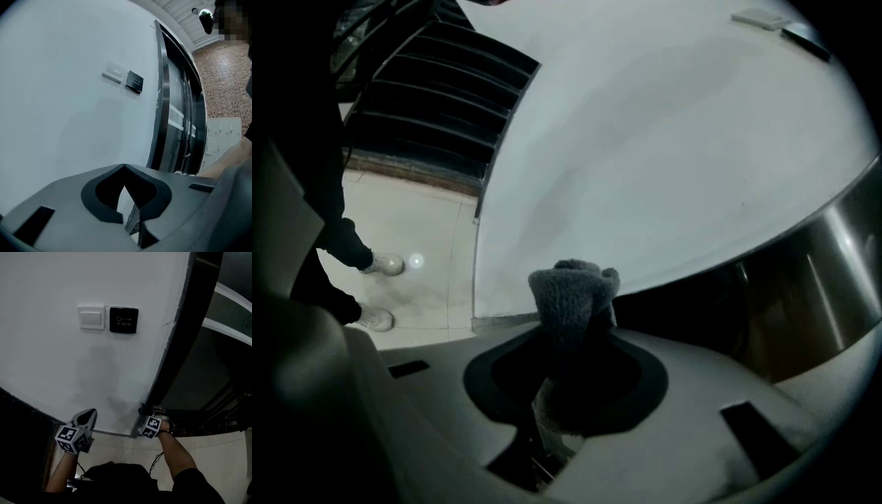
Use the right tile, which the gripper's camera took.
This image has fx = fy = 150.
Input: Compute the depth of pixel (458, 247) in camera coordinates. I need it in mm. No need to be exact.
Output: 812 millimeters.
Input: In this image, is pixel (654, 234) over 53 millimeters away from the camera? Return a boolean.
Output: True
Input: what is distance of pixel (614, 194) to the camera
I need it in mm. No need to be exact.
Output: 156 millimeters.
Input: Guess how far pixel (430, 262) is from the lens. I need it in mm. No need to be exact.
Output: 687 millimeters.
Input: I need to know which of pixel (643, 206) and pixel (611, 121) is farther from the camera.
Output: Pixel (611, 121).
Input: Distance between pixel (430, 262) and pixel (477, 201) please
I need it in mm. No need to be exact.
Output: 534 millimeters.
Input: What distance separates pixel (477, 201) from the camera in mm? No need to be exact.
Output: 963 millimeters.
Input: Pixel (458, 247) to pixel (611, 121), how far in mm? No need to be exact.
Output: 1005 millimeters.
